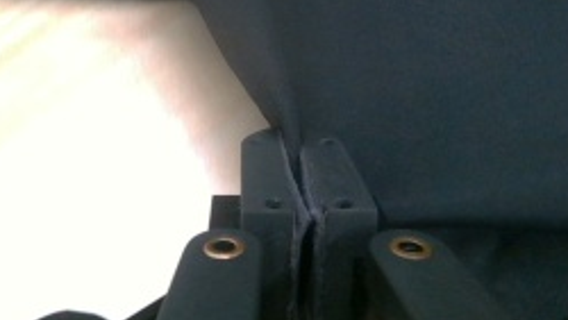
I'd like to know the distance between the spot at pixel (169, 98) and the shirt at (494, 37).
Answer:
10.5 centimeters.
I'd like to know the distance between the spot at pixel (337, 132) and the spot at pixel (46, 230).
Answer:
7.7 centimeters.
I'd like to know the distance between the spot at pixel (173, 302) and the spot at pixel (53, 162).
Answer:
8.4 centimeters.
